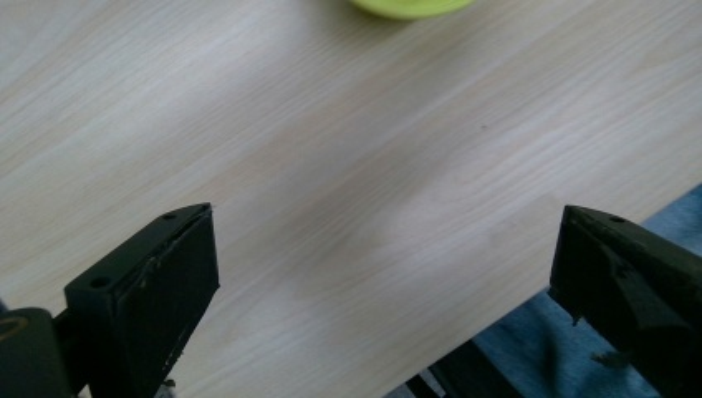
(1) Say which is more distant from the camera: point 264,213 or point 656,357.
Solution: The farther one is point 264,213.
(2) nearer the camera? point 267,252 or point 651,329
Solution: Point 651,329, it seems.
(3) what depth is point 489,232 at
Solution: Depth: 17.6 cm.
(4) Distance of point 426,188 from the lens?
Solution: 17.2 cm from the camera.
(5) Depth to point 144,108, please.
Solution: I'd say 16.1 cm.
(6) Please determine how far apart point 656,357 and point 651,329 are.
Solution: Around 0.5 cm, point to point.
